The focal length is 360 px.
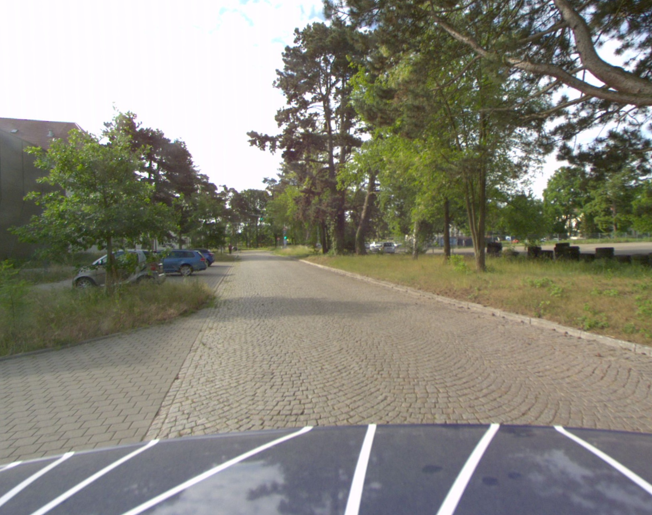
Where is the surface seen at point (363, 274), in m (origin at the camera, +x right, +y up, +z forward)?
(1.90, -0.80, 16.97)

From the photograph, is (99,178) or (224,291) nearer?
(99,178)

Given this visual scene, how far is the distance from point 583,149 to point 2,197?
1394 inches

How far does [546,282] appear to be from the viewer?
33.2ft

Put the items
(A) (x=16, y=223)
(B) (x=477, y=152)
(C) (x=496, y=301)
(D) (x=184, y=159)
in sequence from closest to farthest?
1. (C) (x=496, y=301)
2. (B) (x=477, y=152)
3. (A) (x=16, y=223)
4. (D) (x=184, y=159)

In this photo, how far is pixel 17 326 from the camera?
6950 mm

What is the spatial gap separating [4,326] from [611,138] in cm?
1441

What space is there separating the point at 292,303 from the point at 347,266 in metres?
10.7

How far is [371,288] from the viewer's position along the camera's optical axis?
45.2 ft

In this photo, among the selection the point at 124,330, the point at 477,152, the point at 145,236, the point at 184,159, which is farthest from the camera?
the point at 184,159

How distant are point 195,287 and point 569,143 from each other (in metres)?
12.1

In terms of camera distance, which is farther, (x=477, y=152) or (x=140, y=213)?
(x=140, y=213)

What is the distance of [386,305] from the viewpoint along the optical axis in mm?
9694

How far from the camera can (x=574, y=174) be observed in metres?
10.7

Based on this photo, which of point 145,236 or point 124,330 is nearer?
point 124,330

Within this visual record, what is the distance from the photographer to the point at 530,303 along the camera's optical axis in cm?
741

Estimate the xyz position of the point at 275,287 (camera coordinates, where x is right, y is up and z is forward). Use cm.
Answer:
(-183, -116, 1467)

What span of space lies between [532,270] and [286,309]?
9.75m

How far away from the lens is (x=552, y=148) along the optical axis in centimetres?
1068

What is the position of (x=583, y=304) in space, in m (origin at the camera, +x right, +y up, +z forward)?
(5.28, -0.96, 6.82)

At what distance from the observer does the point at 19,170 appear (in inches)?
1204

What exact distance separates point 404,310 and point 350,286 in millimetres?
5575

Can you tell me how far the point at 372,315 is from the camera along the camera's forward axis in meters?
8.41
